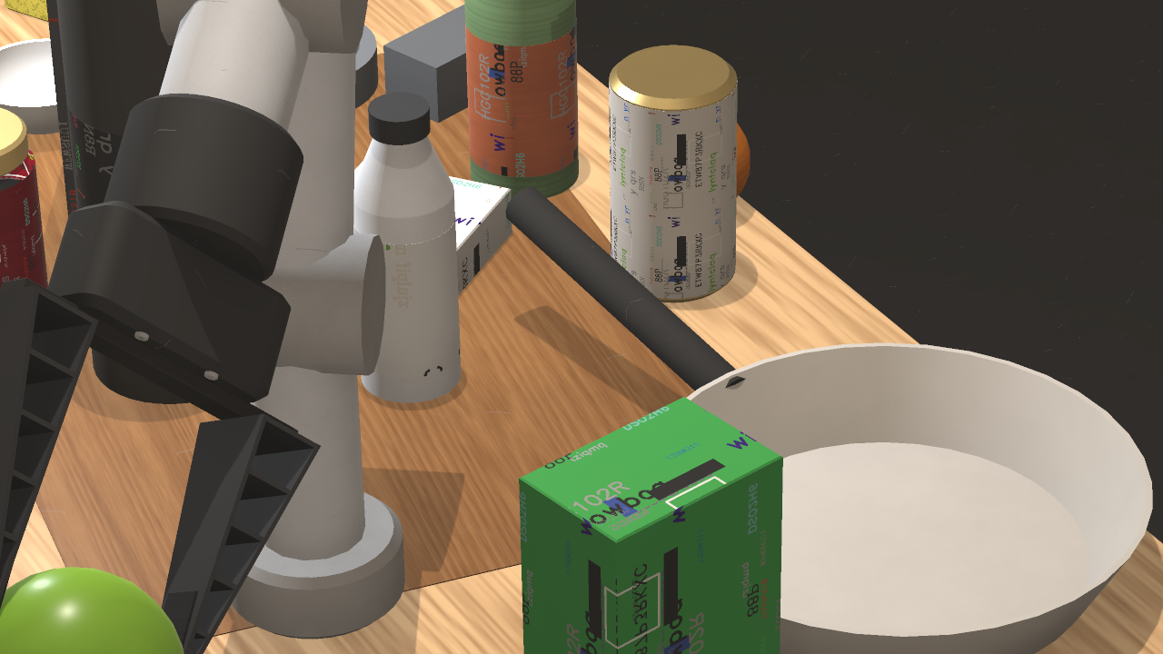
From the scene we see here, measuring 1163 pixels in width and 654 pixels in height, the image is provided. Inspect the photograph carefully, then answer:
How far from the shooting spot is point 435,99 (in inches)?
84.03

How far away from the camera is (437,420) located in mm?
1884

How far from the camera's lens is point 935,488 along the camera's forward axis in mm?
1820

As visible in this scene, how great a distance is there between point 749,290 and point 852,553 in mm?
248

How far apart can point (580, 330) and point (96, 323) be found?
0.675 m

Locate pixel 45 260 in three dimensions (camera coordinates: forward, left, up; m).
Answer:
(2.020, 0.288, 0.036)

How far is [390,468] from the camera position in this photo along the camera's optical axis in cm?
184.9

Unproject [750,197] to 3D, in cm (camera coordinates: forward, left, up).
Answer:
(348.6, -15.6, 12.0)

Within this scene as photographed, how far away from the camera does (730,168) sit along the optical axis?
6.386 feet

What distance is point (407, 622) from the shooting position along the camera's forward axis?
1.743 metres

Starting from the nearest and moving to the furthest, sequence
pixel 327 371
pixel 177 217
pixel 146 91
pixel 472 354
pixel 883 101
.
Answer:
pixel 177 217 → pixel 327 371 → pixel 146 91 → pixel 472 354 → pixel 883 101

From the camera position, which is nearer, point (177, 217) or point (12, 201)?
point (177, 217)

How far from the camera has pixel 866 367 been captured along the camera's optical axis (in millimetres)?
1853

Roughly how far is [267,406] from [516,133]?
39.8cm

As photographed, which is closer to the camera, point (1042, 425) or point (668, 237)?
point (1042, 425)

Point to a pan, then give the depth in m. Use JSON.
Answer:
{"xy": [904, 476], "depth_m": 1.829}

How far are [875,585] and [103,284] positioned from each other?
557 millimetres

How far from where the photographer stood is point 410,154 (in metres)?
1.835
